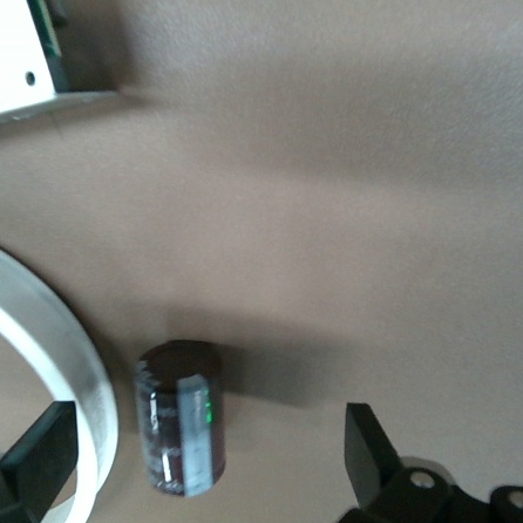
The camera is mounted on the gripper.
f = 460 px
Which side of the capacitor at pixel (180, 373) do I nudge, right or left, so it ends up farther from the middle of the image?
right

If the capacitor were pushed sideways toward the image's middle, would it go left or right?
right

